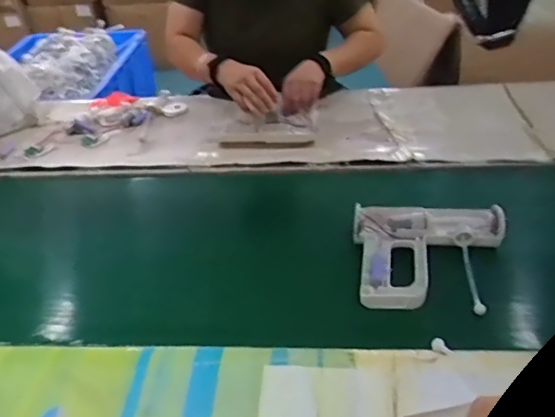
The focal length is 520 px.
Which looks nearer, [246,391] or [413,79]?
[246,391]

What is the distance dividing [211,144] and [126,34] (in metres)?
0.871

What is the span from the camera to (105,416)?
569mm

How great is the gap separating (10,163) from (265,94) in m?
0.542

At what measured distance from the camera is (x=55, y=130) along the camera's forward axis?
1.147 m

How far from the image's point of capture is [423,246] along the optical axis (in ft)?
2.489

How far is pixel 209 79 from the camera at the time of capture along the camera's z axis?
1.110 m

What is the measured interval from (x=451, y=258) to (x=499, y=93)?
0.513 m

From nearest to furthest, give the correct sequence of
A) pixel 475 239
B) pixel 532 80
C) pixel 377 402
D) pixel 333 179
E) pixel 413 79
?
pixel 377 402 → pixel 475 239 → pixel 333 179 → pixel 532 80 → pixel 413 79

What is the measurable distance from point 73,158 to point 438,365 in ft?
2.619

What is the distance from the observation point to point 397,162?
0.934 meters

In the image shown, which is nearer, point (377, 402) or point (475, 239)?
point (377, 402)

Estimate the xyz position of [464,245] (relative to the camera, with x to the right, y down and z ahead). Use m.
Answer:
(0.270, 0.053, 0.747)

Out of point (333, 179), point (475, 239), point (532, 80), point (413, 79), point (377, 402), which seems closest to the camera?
point (377, 402)

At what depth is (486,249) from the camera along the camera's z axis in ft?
2.464

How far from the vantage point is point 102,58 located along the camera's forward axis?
5.280ft

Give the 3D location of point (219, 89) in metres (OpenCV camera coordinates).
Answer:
(-0.120, -0.249, 1.081)

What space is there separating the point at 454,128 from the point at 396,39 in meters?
0.341

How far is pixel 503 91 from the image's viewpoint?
1106 mm

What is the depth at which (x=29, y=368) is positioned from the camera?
625mm

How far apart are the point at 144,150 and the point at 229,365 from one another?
0.593 metres

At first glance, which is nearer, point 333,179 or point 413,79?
point 333,179

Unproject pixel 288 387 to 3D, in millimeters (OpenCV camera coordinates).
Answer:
(12, 198, 574)
